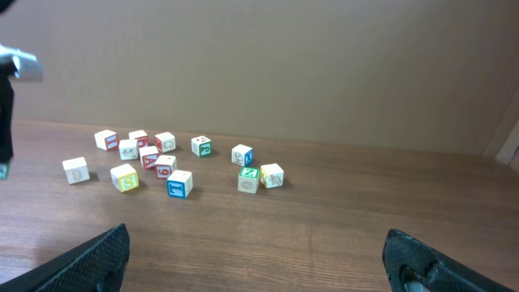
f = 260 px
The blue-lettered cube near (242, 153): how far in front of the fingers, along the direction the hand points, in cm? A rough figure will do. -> Estimated 38 centimeters.
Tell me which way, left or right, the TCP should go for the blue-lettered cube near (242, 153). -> That's left.
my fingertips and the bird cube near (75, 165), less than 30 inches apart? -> yes
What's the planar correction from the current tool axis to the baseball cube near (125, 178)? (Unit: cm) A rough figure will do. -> It's 21 centimeters to the left and 15 centimeters down in the gripper's frame.
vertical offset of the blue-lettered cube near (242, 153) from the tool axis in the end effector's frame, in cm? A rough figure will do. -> It's 15 centimeters down in the gripper's frame.
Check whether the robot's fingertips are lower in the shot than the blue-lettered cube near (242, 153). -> Yes.
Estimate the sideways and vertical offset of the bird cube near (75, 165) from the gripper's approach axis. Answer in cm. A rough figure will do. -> The in-plane displacement from the gripper axis to the bird cube near (75, 165) amounts to 30 centimeters to the left and 13 centimeters down.
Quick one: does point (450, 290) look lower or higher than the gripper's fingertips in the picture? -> Point (450, 290) is lower in the picture.
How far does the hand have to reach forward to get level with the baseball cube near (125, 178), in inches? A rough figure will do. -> Around 11 inches forward.
